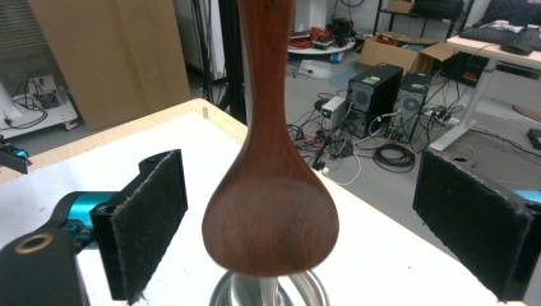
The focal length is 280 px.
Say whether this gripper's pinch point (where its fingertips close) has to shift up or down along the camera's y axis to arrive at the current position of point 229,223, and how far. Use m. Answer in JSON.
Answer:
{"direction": "down", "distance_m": 0.031}

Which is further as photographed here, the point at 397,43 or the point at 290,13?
the point at 397,43

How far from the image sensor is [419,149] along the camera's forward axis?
5.436 feet

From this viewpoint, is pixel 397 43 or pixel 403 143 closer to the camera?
pixel 403 143

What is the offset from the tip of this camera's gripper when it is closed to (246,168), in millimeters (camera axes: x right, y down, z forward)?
(-19, 0, 6)

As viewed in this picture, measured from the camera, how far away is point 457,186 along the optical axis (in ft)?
0.261

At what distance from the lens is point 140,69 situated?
185.9 centimetres

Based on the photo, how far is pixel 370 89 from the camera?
1.567 meters

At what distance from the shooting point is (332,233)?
0.152m

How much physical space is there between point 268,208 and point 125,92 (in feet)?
6.693

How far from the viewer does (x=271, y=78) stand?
0.092 meters

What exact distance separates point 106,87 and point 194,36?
75.3cm

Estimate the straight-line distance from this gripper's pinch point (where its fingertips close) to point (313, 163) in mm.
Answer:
1470

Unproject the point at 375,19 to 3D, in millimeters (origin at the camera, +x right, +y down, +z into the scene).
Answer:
(1122, -1414, 2933)

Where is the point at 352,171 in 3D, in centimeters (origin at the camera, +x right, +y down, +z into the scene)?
(45.6, 10.5, 153.2)

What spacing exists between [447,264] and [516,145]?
180.8 centimetres

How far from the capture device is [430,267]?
37.4 cm

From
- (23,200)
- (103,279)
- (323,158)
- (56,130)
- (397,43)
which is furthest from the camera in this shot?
(397,43)

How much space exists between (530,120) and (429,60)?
80.6 cm

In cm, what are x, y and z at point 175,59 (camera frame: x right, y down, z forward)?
(-67.2, -66.3, 196.3)

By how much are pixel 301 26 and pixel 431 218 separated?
3278 mm

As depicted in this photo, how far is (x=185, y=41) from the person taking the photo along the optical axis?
2254 millimetres

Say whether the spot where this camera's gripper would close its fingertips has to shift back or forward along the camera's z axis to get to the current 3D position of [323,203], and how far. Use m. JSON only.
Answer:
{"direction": "forward", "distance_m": 0.024}

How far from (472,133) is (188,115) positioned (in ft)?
6.167

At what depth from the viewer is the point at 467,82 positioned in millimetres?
2453

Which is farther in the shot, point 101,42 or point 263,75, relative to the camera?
point 101,42

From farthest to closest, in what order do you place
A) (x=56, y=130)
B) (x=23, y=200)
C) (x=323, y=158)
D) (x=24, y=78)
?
(x=24, y=78) → (x=56, y=130) → (x=323, y=158) → (x=23, y=200)
